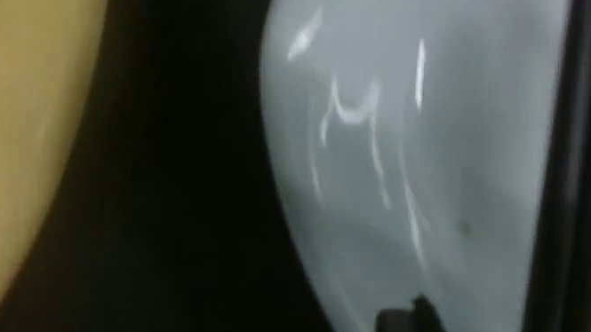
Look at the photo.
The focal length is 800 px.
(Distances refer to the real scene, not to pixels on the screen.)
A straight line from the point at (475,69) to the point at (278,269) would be 0.064 m long.
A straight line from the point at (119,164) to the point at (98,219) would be 0.014 m long.
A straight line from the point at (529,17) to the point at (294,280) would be 0.079 m long.
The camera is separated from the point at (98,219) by 0.191 m.
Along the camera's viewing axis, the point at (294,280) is 0.189 m out.
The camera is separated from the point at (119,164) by 0.188 m.
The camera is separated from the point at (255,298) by 0.191 m.
